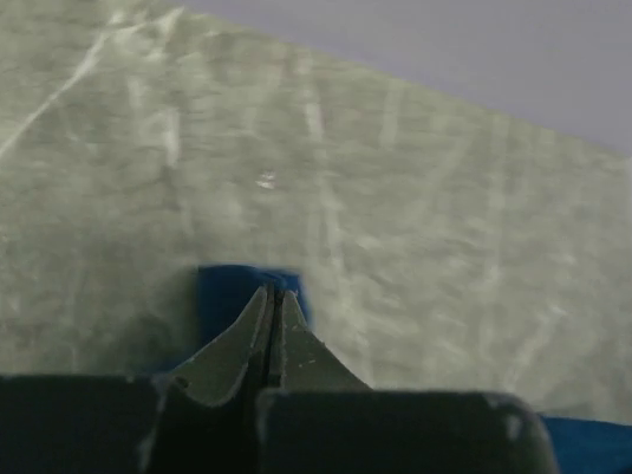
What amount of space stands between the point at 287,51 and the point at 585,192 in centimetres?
43.7

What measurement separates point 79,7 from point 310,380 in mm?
223

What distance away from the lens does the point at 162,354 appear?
0.736ft

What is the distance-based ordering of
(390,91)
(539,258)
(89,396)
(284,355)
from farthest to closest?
1. (539,258)
2. (390,91)
3. (284,355)
4. (89,396)

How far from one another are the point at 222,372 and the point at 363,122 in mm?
277

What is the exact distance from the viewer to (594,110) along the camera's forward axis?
0.474 metres

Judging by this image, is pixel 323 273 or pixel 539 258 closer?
pixel 323 273

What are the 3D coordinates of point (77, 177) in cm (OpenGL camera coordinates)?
(-11.0, 2.7, -20.8)

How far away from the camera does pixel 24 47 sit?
0.199 metres

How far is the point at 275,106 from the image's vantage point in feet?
0.930

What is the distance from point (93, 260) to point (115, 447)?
19.9cm

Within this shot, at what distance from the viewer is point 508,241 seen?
1.439ft

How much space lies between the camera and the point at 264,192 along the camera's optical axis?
272 mm

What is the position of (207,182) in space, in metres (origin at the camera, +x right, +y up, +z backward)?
(-0.059, 0.029, -0.249)

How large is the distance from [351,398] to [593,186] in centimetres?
64.6

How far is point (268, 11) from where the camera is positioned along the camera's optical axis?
0.271m

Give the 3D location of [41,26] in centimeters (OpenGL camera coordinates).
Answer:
(-12.5, 9.6, -20.4)

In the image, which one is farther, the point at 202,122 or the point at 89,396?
the point at 202,122

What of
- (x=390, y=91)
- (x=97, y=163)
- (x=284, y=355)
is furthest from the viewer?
(x=390, y=91)

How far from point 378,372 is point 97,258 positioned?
197mm

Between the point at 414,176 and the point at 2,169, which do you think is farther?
the point at 414,176

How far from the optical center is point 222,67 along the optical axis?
26.2 cm

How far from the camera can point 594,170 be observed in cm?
58.6
